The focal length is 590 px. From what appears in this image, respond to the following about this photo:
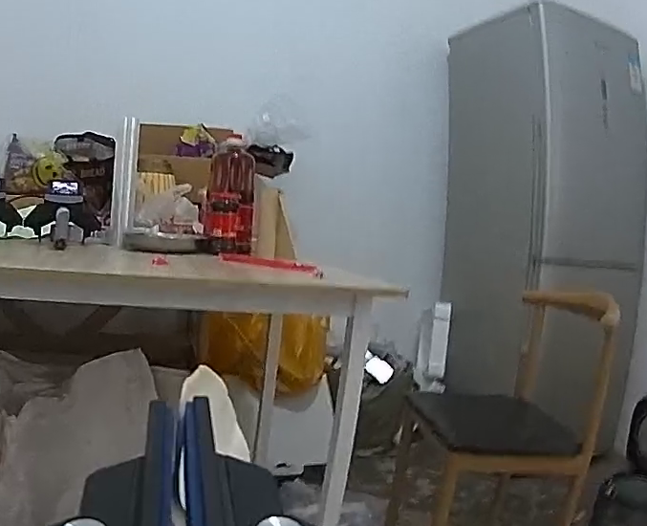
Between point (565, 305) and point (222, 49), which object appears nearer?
point (565, 305)

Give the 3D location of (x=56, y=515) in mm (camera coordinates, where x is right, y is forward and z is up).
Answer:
(-571, 1131, -572)

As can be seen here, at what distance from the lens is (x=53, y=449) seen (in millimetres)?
1130

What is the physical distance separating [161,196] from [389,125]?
3.596ft

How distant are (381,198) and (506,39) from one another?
79.7 cm

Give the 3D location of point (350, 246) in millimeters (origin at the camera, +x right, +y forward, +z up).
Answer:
(105, 2276, 64)

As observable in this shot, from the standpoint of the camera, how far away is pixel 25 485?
1.06 metres

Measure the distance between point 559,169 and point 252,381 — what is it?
1219 millimetres

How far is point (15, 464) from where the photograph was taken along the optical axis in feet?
3.39

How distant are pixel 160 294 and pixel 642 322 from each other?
2033 millimetres

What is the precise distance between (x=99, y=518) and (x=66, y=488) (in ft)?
4.23

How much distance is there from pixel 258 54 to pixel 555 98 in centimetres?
109.7

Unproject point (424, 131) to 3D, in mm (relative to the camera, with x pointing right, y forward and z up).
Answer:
(433, 2368, 531)

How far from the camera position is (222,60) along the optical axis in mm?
2079

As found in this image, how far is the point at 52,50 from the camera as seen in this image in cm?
187.2

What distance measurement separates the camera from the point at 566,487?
185.8cm

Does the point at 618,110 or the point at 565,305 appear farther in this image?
the point at 618,110

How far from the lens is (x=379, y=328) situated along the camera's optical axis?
7.590 feet

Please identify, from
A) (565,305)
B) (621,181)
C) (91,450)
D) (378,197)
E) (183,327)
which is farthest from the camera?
(378,197)

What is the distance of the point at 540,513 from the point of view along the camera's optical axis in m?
1.66

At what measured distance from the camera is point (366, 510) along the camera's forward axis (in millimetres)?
1551

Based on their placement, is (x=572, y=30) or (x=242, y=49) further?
(x=242, y=49)

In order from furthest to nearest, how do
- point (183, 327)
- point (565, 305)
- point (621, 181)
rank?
point (621, 181) → point (183, 327) → point (565, 305)
